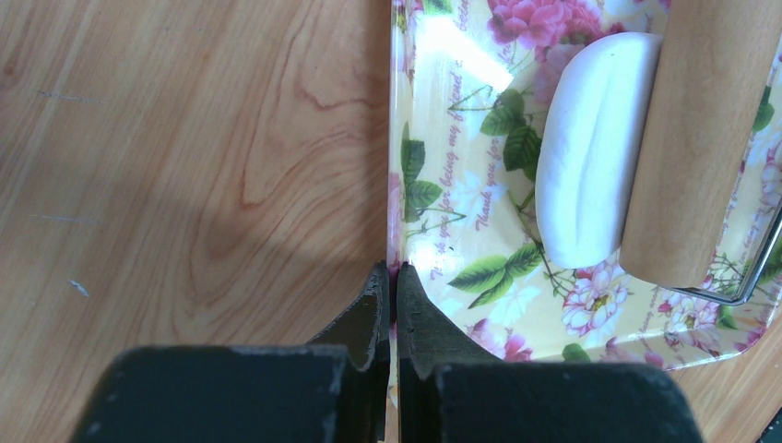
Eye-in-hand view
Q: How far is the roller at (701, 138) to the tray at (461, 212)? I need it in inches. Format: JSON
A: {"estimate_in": 3.3}
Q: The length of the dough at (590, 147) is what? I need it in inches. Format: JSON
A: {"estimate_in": 3.3}
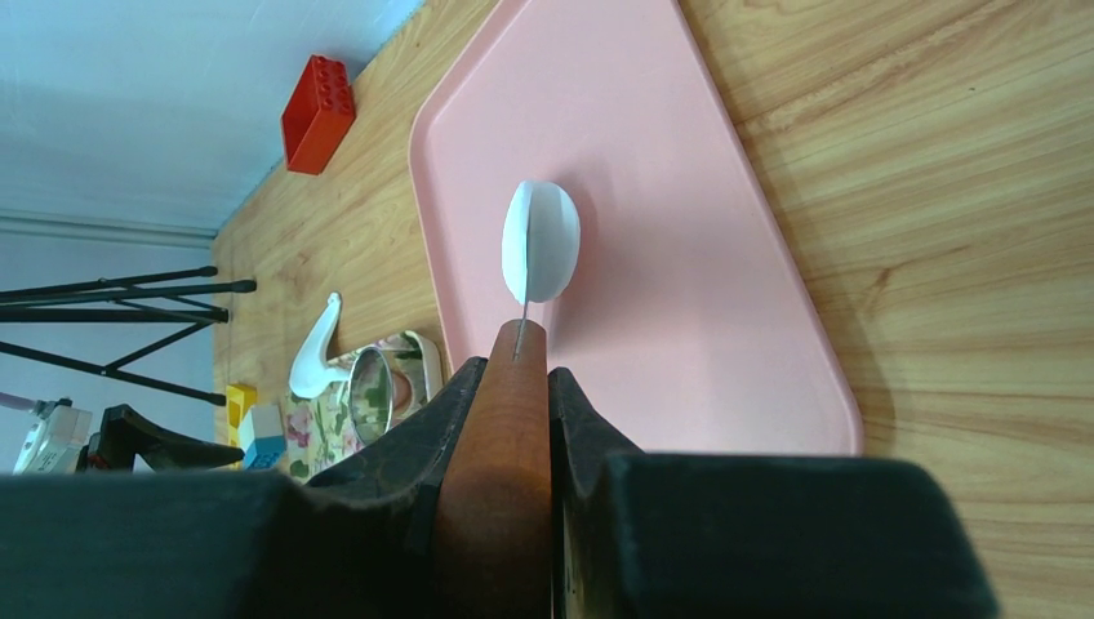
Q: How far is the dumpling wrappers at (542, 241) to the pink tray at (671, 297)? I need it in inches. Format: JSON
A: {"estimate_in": 2.6}
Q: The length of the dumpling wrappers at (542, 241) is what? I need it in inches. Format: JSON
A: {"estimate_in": 2.3}
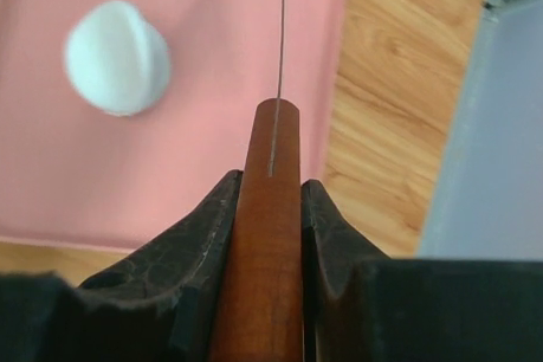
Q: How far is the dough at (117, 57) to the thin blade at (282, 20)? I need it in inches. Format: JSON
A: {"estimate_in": 4.8}
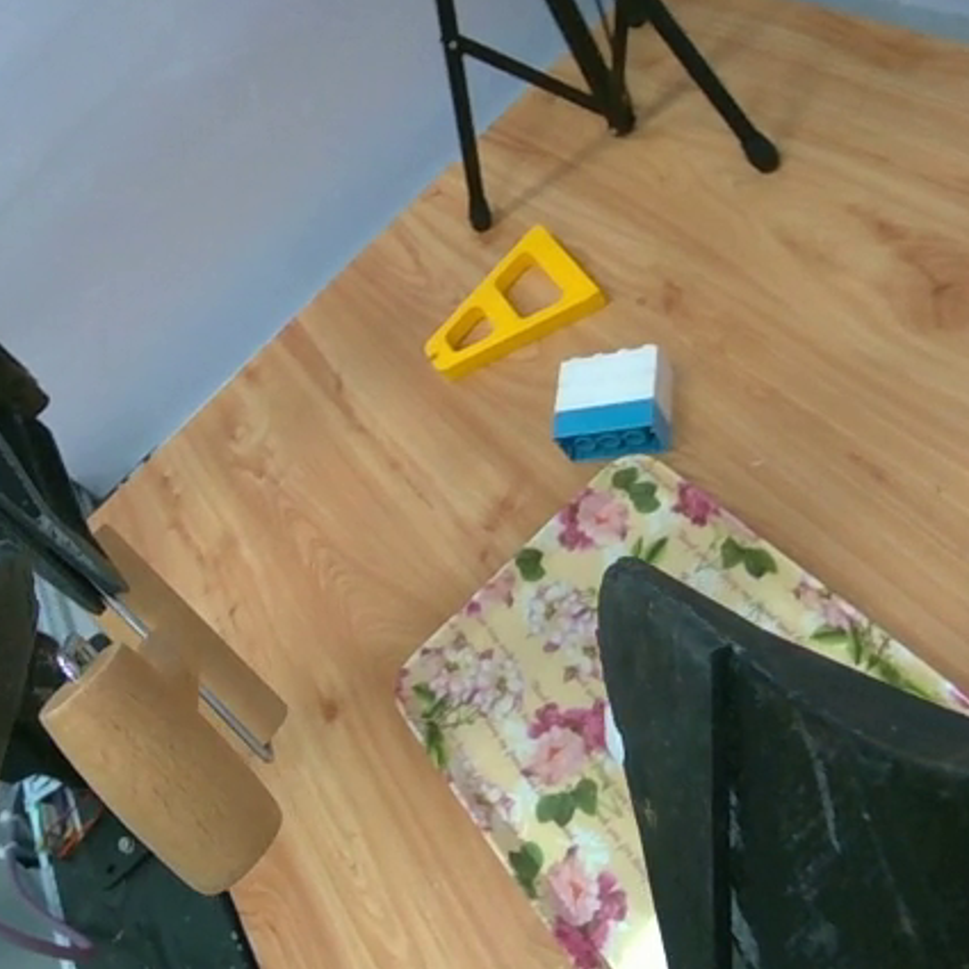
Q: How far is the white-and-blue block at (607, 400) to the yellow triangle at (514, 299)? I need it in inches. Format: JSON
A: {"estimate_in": 6.3}
